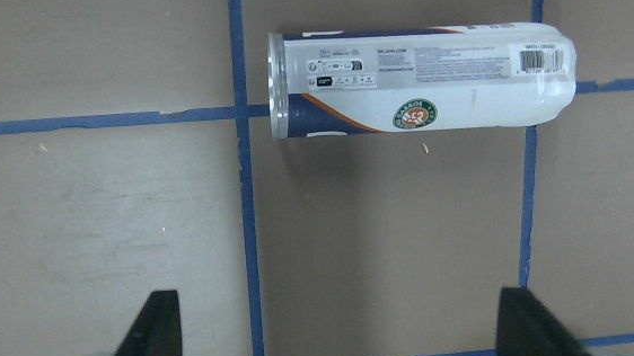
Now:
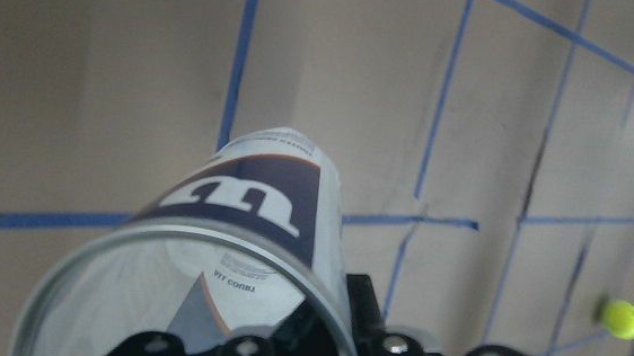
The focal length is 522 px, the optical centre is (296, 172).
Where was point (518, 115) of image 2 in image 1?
out of view
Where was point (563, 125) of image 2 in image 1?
out of view
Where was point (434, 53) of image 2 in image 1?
out of view
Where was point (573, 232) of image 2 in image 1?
out of view
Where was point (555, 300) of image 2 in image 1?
out of view
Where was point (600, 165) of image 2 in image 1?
out of view
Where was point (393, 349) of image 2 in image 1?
on the gripper
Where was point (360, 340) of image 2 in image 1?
on the gripper
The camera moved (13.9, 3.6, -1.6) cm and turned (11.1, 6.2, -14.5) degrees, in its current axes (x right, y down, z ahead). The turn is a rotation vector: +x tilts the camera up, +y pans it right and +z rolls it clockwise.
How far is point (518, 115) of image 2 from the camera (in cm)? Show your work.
In image 1: out of view, so can't triangulate
Depth by eye ≈ 49.9 cm
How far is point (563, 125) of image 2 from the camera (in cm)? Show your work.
In image 1: out of view, so can't triangulate
Depth by eye ≈ 53.3 cm
